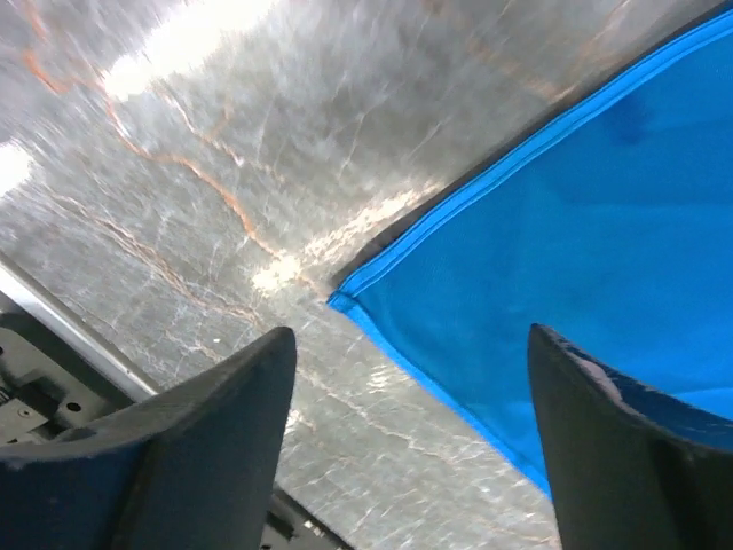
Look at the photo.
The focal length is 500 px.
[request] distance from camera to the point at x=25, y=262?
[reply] 0.210 meters
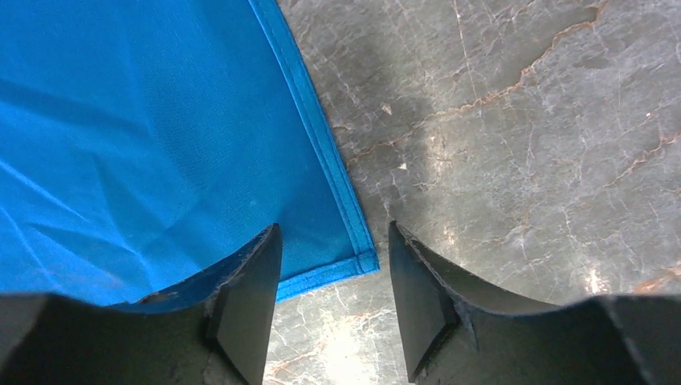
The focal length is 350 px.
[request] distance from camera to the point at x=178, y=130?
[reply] 0.142 meters
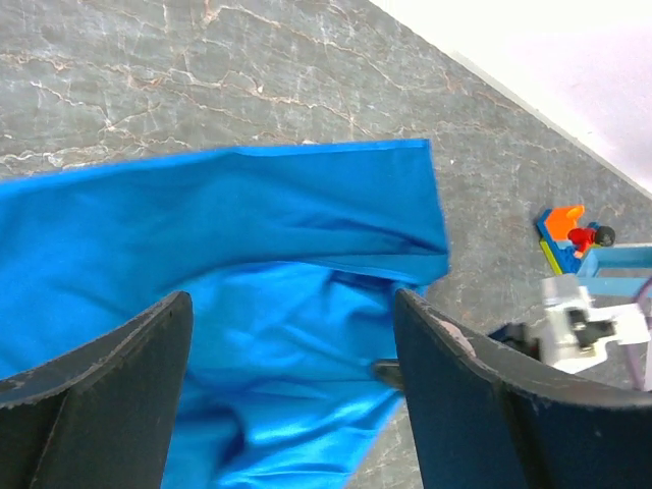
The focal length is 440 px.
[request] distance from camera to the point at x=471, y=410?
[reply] 0.086 meters
